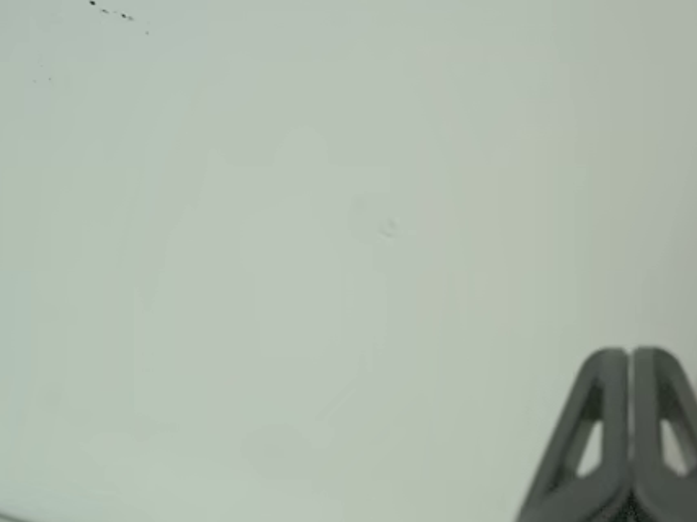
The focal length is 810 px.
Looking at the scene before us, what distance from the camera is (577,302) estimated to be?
2.343 feet

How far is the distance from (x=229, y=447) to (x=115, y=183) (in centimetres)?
32.5

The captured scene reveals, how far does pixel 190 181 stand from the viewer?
78.4 centimetres

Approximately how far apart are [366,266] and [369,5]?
23.6 cm

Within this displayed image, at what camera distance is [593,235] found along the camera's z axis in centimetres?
67.4

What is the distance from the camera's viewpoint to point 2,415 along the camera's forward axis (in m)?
1.04

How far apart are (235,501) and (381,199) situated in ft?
1.57

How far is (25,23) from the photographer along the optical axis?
75.3 cm

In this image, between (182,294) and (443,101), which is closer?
(443,101)

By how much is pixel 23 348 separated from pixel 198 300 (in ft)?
0.73

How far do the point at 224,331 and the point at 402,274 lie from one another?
20.7 centimetres

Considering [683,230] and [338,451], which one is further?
[338,451]

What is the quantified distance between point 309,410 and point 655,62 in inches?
20.45

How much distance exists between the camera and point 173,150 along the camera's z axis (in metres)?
0.77

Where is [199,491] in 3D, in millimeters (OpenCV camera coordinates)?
(-169, 275, 1029)

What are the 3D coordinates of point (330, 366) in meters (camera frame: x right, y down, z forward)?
(-0.016, 0.107, 0.855)

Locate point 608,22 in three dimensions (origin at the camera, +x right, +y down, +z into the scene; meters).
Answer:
(0.186, -0.179, 0.578)

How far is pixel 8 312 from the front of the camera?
0.94 meters

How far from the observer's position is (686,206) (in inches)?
24.70

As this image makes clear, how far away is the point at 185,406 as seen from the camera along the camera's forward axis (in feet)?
3.12
